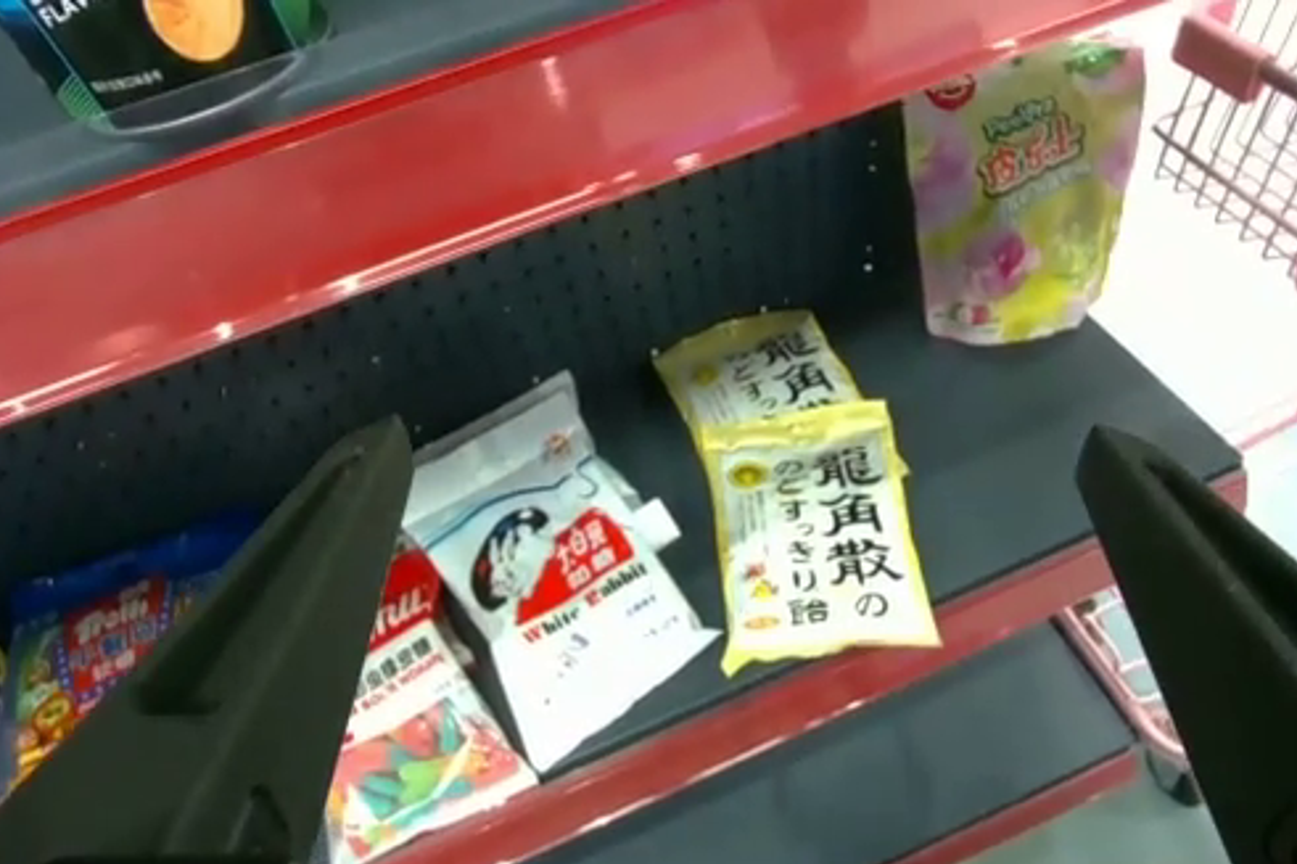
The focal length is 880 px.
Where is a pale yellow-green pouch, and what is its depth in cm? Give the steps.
Location: (825, 590)
Edges: (719, 548), (907, 522)
Apparent size = √((907 − 719)² + (548 − 522)²) = 190 px
Actual size ≈ 12.3 cm
Depth = focal length × actual size ÷ apparent size = 880 × 12.3 ÷ 190 = 57.0 cm
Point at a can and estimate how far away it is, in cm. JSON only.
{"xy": [143, 64], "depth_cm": 18.8}
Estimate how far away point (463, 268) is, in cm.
58.1
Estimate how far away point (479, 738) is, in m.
0.526
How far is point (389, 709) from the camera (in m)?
0.531
